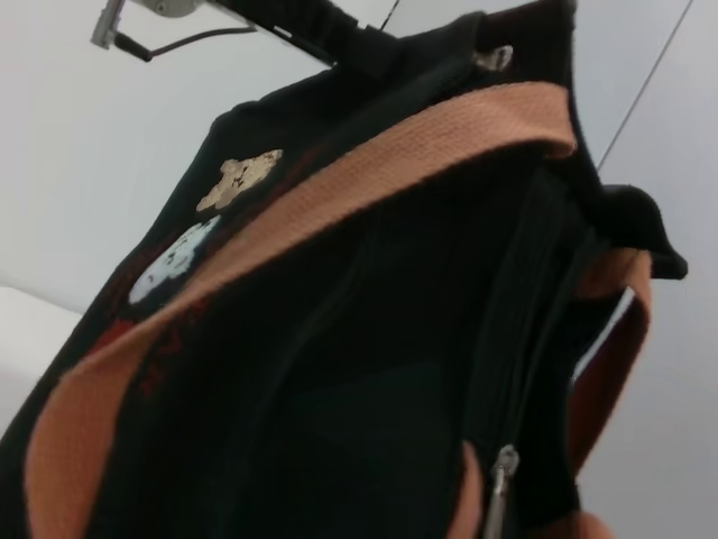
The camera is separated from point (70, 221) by 76.6 cm.
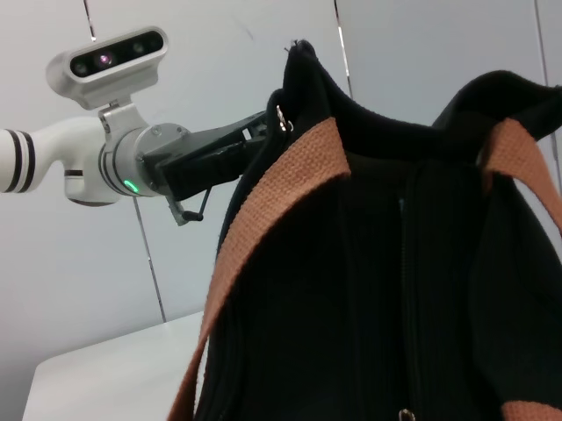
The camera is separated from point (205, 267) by 87.5 cm.
